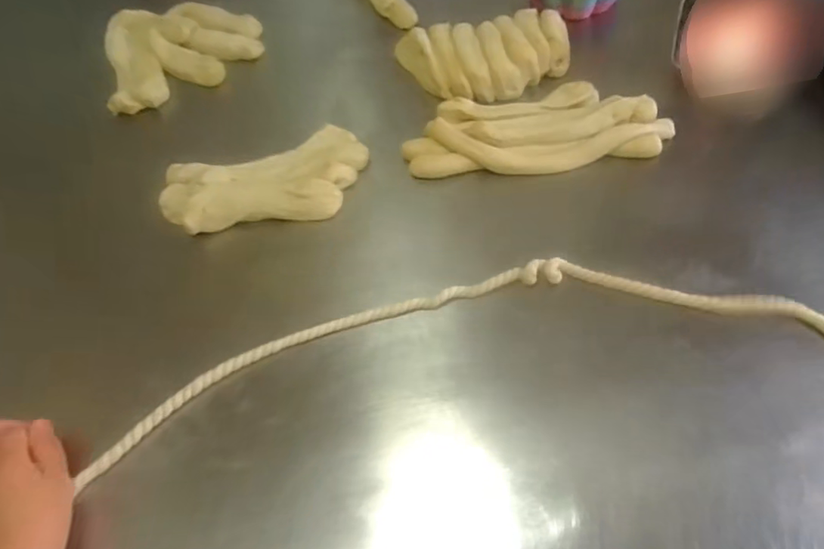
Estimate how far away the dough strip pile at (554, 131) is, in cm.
56.6
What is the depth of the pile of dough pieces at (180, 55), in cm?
68.3
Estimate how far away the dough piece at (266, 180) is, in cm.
54.7
